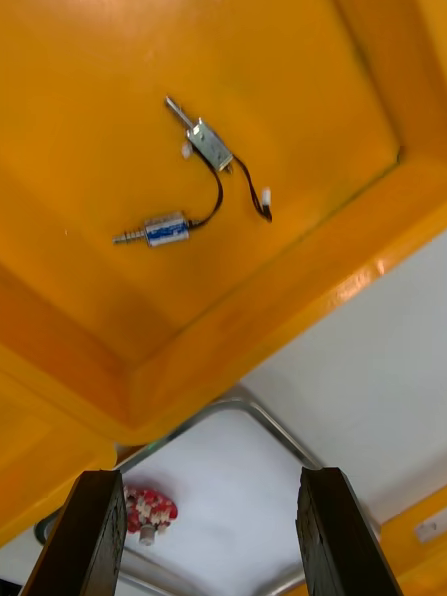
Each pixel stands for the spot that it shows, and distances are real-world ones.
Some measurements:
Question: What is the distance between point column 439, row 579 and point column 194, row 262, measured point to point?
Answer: approximately 27.6 inches

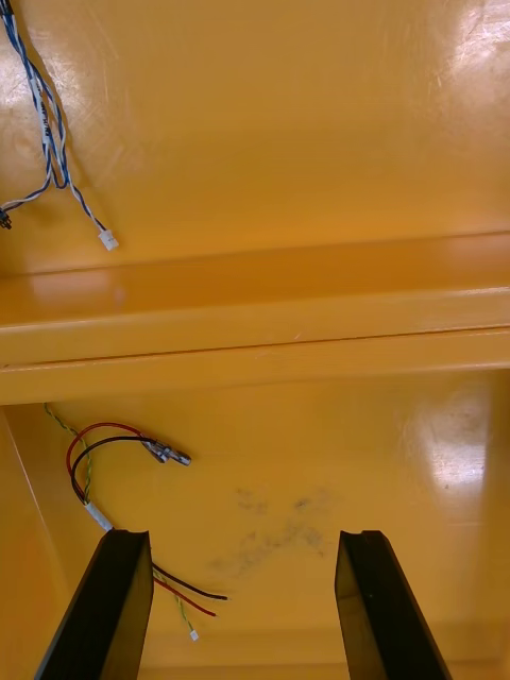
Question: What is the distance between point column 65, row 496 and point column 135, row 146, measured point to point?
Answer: approximately 8.0 inches

